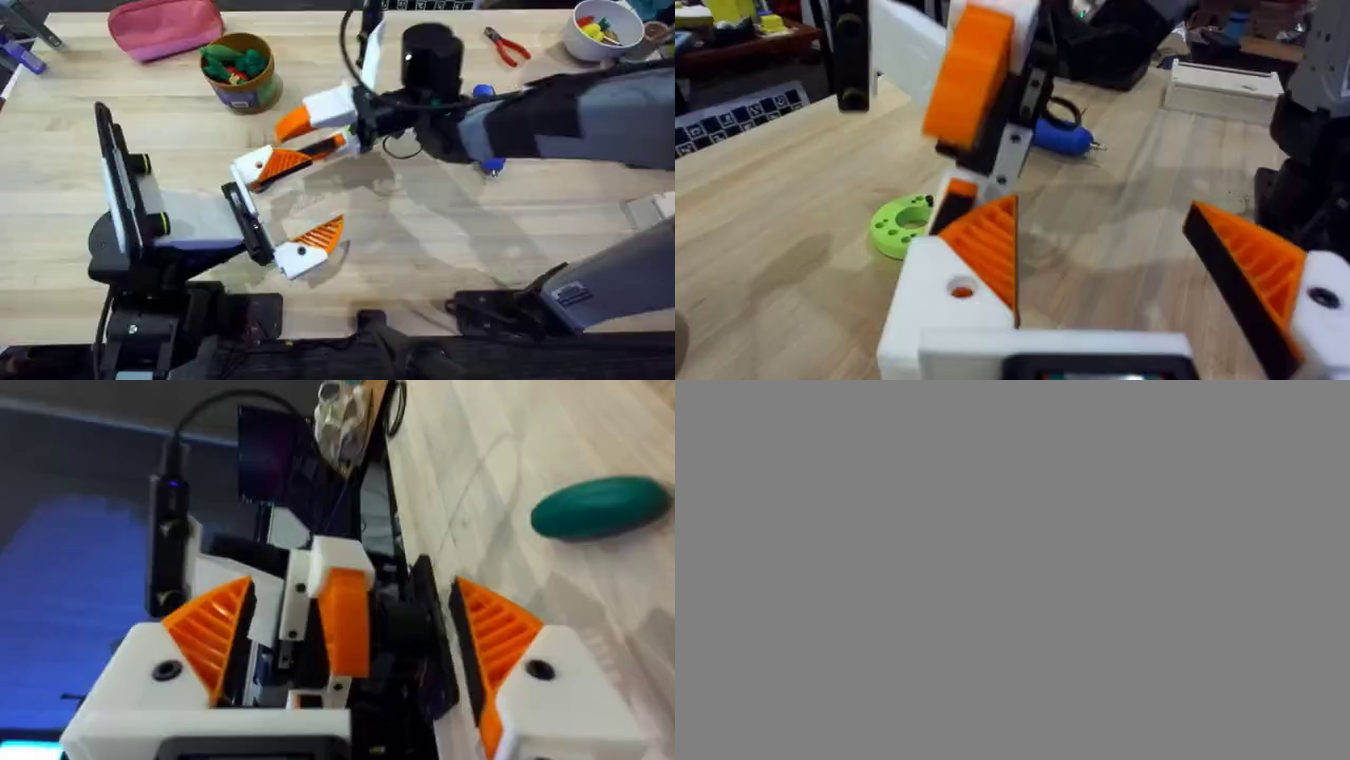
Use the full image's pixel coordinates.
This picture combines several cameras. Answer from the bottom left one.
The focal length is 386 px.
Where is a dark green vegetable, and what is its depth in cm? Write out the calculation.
Location: (598, 506)
Edges: (595, 479), (604, 535)
Size in pixels = sqrt((604 - 595)**2 + (535 - 479)**2) = 57 px
Actual size ~ 3.5 cm
Depth = focal length * actual size / size in pixels = 386 * 3.5 / 57 = 23.7 cm
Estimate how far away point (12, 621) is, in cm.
212.3
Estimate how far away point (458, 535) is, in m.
0.443
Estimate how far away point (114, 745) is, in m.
0.120
